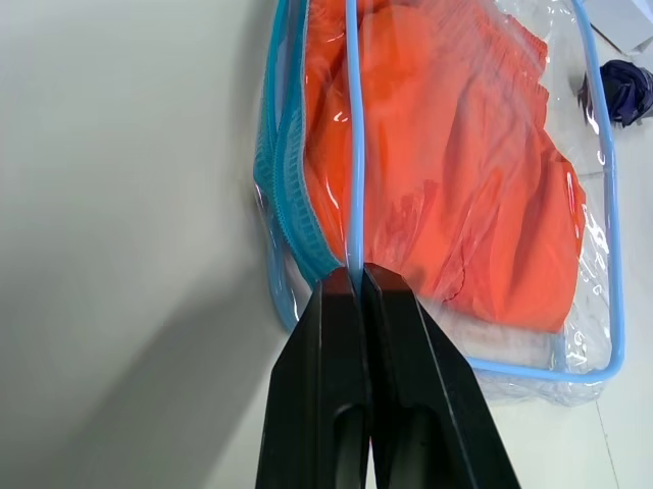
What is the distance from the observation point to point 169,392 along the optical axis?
10.0 centimetres

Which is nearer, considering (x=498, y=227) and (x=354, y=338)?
(x=354, y=338)

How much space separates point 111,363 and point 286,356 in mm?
54

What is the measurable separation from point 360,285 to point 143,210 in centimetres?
6.6

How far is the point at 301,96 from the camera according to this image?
0.12 meters

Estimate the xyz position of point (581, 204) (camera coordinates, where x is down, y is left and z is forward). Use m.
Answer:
(-0.019, -0.123, 0.190)

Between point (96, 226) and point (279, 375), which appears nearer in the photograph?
point (279, 375)

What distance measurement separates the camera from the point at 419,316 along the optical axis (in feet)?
0.23

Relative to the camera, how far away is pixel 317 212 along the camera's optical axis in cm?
10.9

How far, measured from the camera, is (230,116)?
0.14m

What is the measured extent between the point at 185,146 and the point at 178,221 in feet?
0.09

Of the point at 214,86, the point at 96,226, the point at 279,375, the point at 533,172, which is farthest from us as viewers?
the point at 533,172

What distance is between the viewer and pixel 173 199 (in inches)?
4.61

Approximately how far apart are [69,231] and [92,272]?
0.038 ft

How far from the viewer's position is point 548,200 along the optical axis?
0.18 metres

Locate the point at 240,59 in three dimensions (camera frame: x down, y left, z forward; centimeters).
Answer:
(-6.7, 2.9, 14.4)

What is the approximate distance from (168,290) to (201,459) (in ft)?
0.14

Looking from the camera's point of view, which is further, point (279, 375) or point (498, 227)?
point (498, 227)

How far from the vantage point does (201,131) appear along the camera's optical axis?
129 mm

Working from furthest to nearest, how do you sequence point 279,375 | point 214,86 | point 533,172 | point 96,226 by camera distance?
point 533,172 → point 214,86 → point 96,226 → point 279,375

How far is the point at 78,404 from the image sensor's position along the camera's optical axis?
0.09 m

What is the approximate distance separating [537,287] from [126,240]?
14.9 cm

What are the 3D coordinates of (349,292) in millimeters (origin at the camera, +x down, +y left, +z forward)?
(9, -5, 75)
